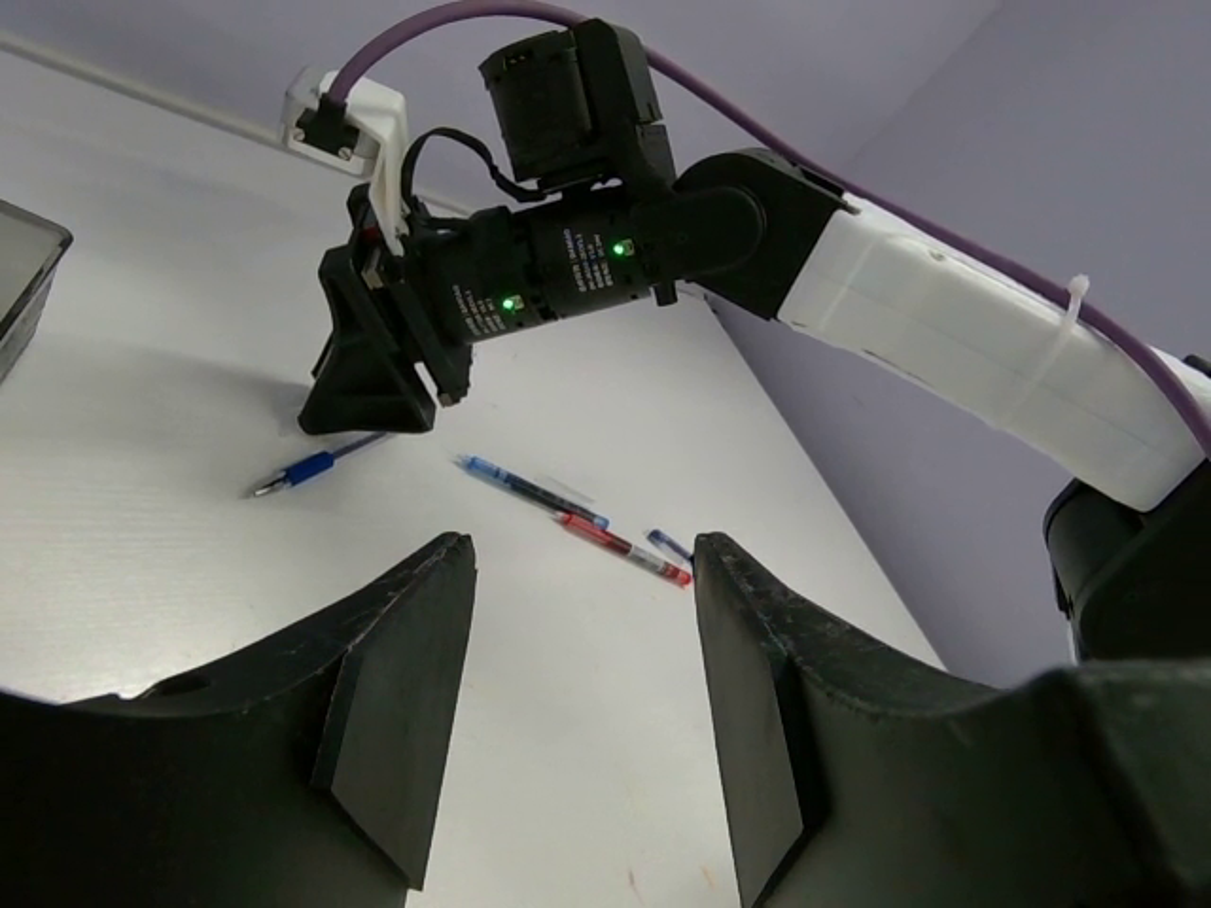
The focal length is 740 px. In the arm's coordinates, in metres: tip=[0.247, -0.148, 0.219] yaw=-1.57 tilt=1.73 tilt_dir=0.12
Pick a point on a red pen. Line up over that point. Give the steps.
Red pen: at (578, 524)
Going straight down, the gripper lands at: (227, 890)
Gap right in the picture ≈ 0.136 m
Gap up in the picture ≈ 0.262 m
Picture right, in the arm's axes = (cos(yaw), sin(yaw)) = (cos(-1.57), sin(-1.57)) = (0.001, -1.000)
Picture up, in the arm's axes = (-sin(yaw), cos(yaw)) = (1.000, 0.001)
Move = gap right · picture right + gap up · picture up = 0.136 · (0.001, -1.000) + 0.262 · (1.000, 0.001) = (0.262, -0.136) m
New position = tip + move = (0.247, -0.148) + (0.262, -0.136) = (0.509, -0.284) m
Distance to move = √(0.262² + (-0.136)²) = 0.295 m
Lined up before moving (within 0.02 m)? 0.295 ≥ 0.02, so no
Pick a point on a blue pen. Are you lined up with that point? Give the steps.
Blue pen: at (322, 462)
Going straight down, the gripper lands at: (227, 890)
Gap right in the picture ≈ -0.033 m, ignoring height (the point only appears right of the landing spot because of the viewpoint)
Gap up in the picture ≈ 0.202 m
Picture right, in the arm's axes = (cos(yaw), sin(yaw)) = (cos(-1.57), sin(-1.57)) = (0.001, -1.000)
Picture up, in the arm's axes = (-sin(yaw), cos(yaw)) = (1.000, 0.001)
Move = gap right · picture right + gap up · picture up = -0.033 · (0.001, -1.000) + 0.202 · (1.000, 0.001) = (0.202, 0.033) m
New position = tip + move = (0.247, -0.148) + (0.202, 0.033) = (0.449, -0.115) m
Distance to move = √(0.202² + 0.033²) = 0.205 m
Lined up (within 0.02 m)? 0.205 ≥ 0.02, so no
